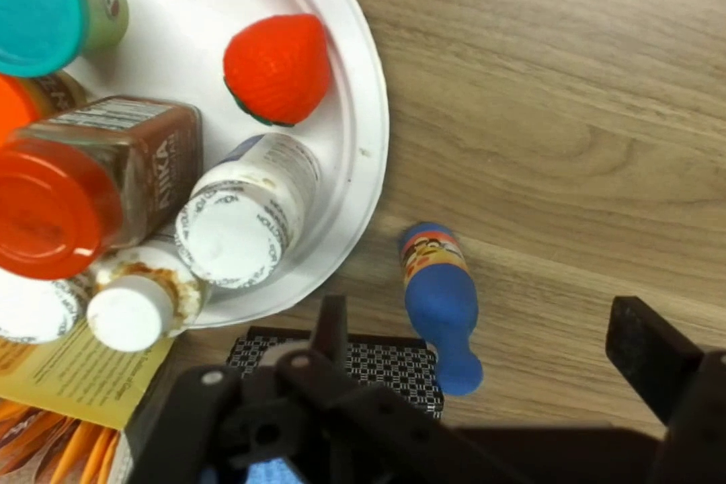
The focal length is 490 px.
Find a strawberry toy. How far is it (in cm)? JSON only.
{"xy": [277, 70], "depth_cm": 19.3}
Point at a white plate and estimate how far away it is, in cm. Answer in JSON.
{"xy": [367, 134], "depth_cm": 23.2}
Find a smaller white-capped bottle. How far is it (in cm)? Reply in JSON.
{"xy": [130, 312], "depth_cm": 17.8}
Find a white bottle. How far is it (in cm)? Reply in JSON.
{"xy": [229, 235], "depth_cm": 17.8}
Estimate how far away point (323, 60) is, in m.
0.208
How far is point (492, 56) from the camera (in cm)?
23.6
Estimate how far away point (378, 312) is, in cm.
29.7
